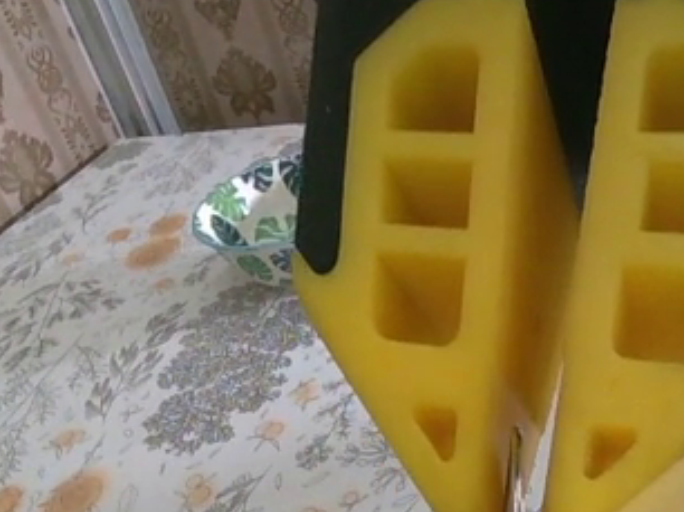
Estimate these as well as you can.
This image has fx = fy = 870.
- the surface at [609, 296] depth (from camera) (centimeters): 8.7
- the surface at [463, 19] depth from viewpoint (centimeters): 10.2
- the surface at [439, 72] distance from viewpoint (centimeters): 10.4
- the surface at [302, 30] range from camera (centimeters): 81.8
